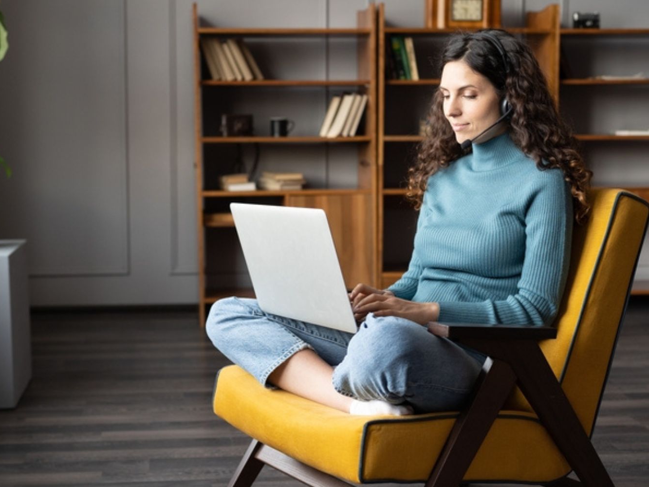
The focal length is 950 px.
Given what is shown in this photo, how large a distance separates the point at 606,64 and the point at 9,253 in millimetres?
3539

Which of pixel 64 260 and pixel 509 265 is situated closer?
pixel 509 265

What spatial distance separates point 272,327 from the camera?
6.65 feet

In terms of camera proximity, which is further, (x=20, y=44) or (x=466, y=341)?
(x=20, y=44)

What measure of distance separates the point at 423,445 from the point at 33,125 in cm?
378

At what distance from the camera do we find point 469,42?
6.96 ft

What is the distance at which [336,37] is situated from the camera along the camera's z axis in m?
5.16

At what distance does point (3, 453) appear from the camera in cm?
276

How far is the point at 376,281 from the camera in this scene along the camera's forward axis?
195 inches

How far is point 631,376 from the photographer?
3783 mm

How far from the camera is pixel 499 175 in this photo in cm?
213

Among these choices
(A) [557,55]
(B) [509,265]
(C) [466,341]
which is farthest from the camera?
(A) [557,55]

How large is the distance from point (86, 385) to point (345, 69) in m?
2.44

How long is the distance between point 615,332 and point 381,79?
10.0ft

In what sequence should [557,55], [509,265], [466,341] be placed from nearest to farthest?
[466,341]
[509,265]
[557,55]

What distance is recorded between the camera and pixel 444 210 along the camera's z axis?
223 centimetres

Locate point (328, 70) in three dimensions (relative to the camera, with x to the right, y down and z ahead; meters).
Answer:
(0.02, -0.94, 5.19)

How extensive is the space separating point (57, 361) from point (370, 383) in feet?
8.23

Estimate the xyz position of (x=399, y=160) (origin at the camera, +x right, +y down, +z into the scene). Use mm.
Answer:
(413, -455, 5305)

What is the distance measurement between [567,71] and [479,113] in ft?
10.3

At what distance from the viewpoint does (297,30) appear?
15.8 feet

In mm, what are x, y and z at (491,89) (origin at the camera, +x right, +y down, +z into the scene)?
(363, -335, 2118)

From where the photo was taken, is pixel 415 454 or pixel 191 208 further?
pixel 191 208
